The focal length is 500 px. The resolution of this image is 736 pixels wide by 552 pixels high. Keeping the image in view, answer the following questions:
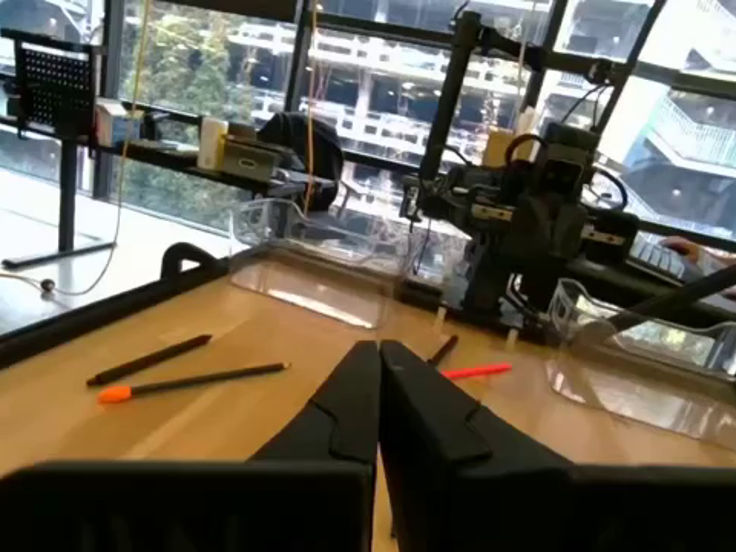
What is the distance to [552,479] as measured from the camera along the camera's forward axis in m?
0.037

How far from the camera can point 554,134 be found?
2.042ft

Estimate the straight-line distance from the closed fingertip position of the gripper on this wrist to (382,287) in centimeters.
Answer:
61.4

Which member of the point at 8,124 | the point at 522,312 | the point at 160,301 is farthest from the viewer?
the point at 8,124

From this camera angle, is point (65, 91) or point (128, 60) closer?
point (65, 91)

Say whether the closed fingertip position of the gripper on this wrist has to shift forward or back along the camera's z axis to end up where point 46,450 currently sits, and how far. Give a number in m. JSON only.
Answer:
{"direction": "forward", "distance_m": 0.210}

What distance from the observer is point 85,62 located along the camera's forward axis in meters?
2.120

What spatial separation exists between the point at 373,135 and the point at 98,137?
1744 mm

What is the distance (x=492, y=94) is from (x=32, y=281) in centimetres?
276.1

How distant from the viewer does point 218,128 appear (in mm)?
2087

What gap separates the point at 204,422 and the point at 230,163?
188.2 cm

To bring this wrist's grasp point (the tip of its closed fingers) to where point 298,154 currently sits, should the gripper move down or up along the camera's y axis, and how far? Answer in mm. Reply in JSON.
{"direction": "up", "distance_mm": 621}

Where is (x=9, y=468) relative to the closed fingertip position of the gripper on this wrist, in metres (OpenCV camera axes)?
(-0.231, 0.103, 0.187)

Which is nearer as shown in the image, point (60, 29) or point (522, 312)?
point (522, 312)

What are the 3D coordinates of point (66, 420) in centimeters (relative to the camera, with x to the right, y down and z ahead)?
(-22.4, 10.8, 35.0)

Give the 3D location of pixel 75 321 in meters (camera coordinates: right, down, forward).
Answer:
(-0.286, 0.044, 0.464)

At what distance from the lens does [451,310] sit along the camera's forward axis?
2.511 ft

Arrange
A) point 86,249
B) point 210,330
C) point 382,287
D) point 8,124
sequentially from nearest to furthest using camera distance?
point 210,330 < point 382,287 < point 8,124 < point 86,249

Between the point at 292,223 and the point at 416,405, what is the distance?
28.53 inches

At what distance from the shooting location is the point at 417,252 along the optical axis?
841mm

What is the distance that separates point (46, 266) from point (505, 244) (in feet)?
9.623

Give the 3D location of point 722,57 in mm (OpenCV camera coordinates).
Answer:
(1965, -1214, 2892)

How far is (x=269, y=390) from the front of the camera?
0.457 meters

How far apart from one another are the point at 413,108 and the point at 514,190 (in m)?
2.816

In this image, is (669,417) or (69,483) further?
(669,417)

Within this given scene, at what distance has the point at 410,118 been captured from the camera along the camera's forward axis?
3.316 metres

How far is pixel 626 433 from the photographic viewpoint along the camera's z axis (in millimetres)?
541
